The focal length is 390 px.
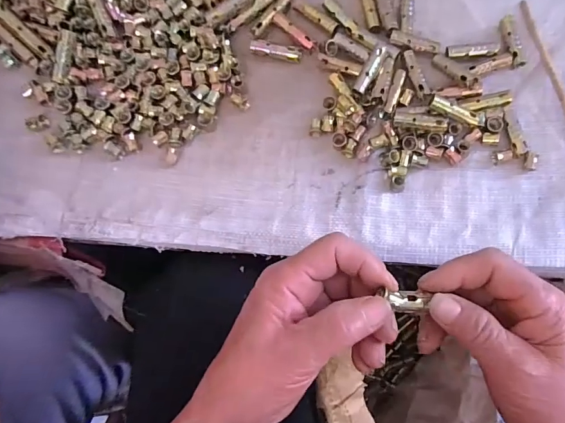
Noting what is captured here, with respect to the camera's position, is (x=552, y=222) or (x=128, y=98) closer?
(x=552, y=222)

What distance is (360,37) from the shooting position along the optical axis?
0.310 metres

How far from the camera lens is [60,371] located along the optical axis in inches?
13.44

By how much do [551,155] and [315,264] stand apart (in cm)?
20.3

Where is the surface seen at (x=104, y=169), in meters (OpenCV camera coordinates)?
(-0.137, -0.033, 0.338)

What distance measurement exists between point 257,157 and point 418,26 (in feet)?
0.566

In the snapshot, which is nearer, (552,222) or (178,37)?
(552,222)

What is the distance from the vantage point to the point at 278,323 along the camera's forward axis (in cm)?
20.3

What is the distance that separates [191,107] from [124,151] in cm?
6.4

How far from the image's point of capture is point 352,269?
21.0 centimetres

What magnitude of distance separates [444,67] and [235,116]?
0.173 metres

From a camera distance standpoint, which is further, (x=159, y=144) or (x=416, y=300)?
(x=159, y=144)

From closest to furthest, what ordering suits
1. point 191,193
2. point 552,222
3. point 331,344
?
point 331,344 < point 552,222 < point 191,193

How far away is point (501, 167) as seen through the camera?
0.275 m

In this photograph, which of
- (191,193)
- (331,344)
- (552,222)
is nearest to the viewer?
(331,344)

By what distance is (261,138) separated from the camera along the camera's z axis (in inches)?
12.86

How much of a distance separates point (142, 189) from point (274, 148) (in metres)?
0.109

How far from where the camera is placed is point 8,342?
311 mm

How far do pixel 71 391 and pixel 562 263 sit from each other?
40.7 centimetres

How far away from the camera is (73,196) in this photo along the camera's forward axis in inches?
13.18

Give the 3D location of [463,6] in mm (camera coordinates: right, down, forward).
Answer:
(152, -172, 310)

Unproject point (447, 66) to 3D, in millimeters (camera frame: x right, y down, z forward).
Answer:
(130, -114, 290)

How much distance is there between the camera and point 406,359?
48.2cm
